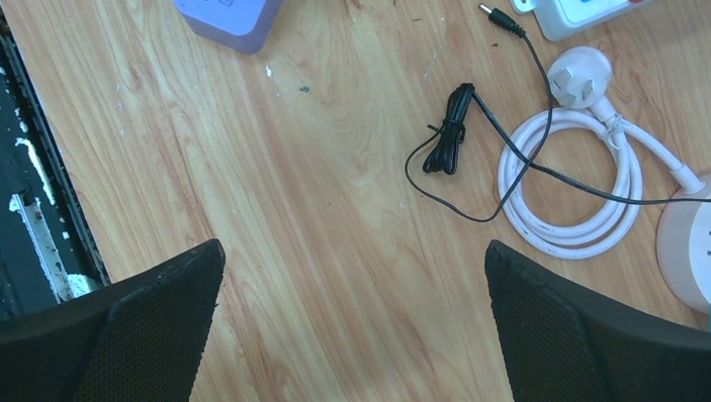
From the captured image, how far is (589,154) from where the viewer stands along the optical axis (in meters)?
0.291

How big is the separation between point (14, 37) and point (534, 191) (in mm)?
343

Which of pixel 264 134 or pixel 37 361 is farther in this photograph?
pixel 264 134

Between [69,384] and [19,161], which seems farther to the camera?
[19,161]

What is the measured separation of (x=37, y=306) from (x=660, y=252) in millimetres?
403

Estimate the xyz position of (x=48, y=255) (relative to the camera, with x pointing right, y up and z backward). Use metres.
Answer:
(-0.188, -0.033, -0.271)

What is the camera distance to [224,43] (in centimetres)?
27.3

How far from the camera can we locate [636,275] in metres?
0.294

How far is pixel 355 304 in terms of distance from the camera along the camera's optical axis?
28.3 cm

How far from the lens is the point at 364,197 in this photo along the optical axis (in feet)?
0.927

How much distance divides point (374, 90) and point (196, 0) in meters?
0.116

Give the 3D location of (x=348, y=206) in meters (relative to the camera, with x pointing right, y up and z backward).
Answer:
(-0.004, -0.003, -0.282)

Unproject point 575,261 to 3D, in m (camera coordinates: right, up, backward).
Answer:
(0.151, -0.041, -0.291)

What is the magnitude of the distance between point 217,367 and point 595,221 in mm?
260

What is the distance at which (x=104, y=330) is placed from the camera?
0.085 m

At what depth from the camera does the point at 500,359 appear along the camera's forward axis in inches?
11.37

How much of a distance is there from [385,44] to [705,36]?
23.0cm

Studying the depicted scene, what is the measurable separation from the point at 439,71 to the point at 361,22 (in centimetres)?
6.0

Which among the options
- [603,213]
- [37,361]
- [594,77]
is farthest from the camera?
[603,213]

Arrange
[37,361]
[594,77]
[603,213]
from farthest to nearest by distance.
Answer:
1. [603,213]
2. [594,77]
3. [37,361]

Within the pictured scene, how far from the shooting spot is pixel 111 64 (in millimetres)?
272

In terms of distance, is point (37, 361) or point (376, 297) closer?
point (37, 361)

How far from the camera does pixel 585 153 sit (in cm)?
29.1
